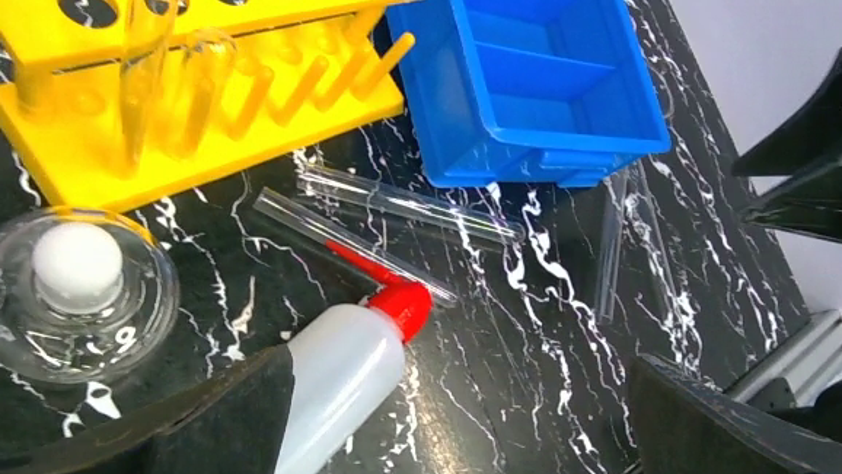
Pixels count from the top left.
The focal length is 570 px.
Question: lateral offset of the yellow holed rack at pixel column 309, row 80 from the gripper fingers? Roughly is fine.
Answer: 92 millimeters to the left, approximately.

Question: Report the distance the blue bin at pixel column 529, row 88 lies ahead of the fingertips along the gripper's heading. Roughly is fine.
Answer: I'd say 370 millimeters.

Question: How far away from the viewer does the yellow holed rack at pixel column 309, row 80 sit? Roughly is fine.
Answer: Close to 329 millimeters.

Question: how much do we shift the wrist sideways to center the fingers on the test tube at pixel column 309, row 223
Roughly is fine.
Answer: Close to 99 millimeters to the left.

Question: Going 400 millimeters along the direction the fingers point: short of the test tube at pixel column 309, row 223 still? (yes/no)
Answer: no

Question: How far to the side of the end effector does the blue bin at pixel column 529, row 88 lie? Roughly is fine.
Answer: Looks like 52 millimeters to the right.

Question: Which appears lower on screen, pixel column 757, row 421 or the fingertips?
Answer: In the image, pixel column 757, row 421 appears lower than the fingertips.

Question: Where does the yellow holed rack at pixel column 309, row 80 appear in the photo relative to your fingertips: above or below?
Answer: In the photo, the yellow holed rack at pixel column 309, row 80 is above the fingertips.

